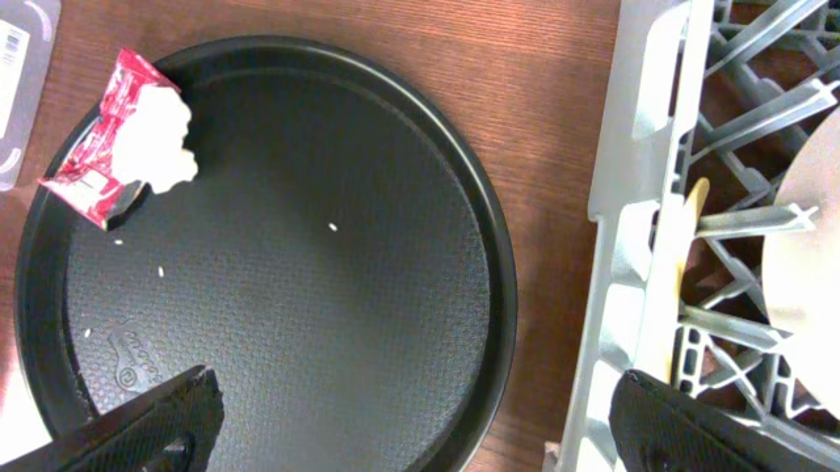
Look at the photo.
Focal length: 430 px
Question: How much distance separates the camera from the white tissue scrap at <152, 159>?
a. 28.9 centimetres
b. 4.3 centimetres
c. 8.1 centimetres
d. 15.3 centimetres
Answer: a

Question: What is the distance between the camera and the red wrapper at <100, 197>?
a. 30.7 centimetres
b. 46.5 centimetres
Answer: a

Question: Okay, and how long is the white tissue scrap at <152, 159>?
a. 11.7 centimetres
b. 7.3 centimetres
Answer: b

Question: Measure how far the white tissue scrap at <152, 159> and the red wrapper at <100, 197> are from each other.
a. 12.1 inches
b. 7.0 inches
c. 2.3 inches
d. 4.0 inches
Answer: c

